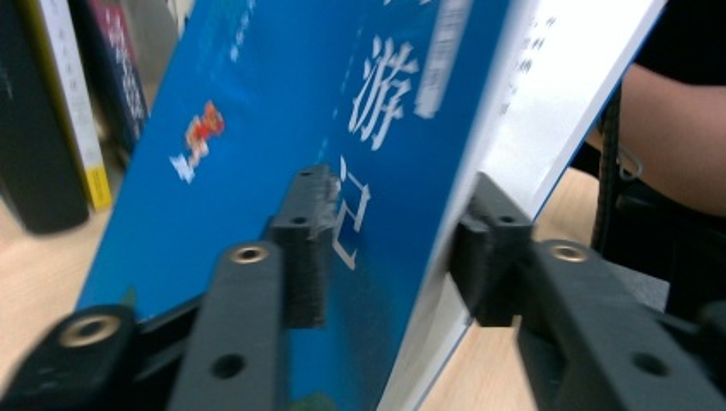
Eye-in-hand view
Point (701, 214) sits 0.352 metres from the camera.
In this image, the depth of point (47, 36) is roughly 0.225 metres.
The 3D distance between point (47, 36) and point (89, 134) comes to 0.068 metres.
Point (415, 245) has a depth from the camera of 0.091 metres.
